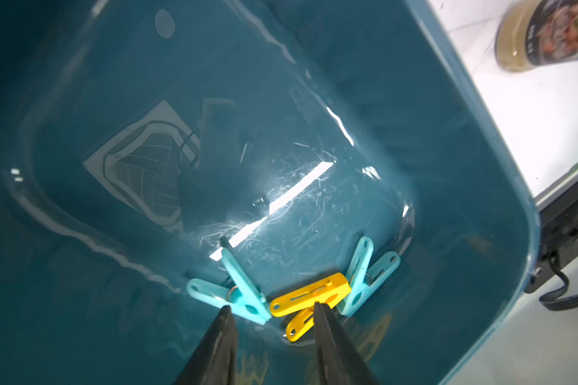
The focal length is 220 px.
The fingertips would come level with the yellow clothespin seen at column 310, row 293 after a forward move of 0.048 meters.
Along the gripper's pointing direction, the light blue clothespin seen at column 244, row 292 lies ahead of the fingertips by 0.037 meters.
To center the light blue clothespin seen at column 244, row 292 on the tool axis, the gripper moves 0.016 meters to the left and 0.033 meters down.
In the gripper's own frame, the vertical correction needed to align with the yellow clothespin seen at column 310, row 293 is 0.049 meters down.
